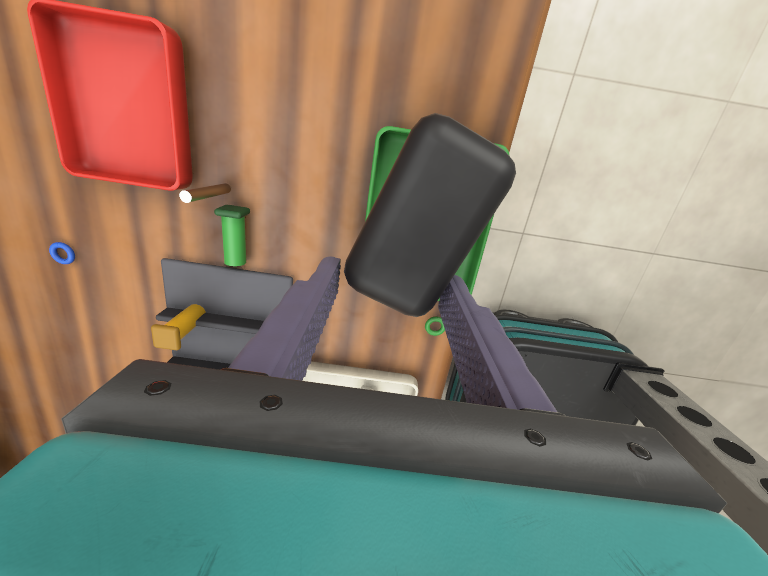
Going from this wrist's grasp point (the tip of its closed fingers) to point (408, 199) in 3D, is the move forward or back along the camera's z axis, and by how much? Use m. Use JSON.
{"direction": "back", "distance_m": 0.047}

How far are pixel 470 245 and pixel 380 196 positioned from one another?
5.5 centimetres

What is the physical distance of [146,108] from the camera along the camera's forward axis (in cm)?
24.6

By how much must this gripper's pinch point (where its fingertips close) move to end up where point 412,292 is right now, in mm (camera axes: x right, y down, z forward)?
(12, 6, -28)

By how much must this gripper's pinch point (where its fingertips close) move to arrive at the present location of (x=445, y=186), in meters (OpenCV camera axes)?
(0.026, -0.047, -0.050)

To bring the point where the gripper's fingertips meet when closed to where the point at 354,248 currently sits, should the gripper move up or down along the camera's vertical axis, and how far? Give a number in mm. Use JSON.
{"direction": "up", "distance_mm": 19}

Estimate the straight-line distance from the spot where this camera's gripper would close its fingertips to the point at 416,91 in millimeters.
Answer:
149

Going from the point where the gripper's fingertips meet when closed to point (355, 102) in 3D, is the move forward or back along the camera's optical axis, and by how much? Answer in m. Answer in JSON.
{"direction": "forward", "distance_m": 0.036}

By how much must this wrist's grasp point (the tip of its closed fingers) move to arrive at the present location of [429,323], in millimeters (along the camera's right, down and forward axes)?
(40, 37, 102)

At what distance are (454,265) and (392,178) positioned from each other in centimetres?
5.7

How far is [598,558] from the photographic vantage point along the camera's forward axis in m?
0.049

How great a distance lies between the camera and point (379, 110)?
0.246 m

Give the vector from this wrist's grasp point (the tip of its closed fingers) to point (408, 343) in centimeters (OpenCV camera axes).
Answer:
(2.0, 5.9, 11.7)

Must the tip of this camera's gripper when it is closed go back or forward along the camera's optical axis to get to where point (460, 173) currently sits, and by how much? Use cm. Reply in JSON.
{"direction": "back", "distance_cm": 5.2}

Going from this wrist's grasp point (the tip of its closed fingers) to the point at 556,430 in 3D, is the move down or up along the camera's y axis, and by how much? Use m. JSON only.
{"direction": "down", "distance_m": 0.036}

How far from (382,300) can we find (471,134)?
9.7cm

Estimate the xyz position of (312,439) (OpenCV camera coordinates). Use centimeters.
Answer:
(-1.4, 2.9, 6.2)

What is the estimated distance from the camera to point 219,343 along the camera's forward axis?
32.3 centimetres

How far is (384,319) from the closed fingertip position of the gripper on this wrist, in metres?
0.113

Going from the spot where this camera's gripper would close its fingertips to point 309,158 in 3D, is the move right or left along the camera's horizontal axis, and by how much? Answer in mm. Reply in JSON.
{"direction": "left", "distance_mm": 65}
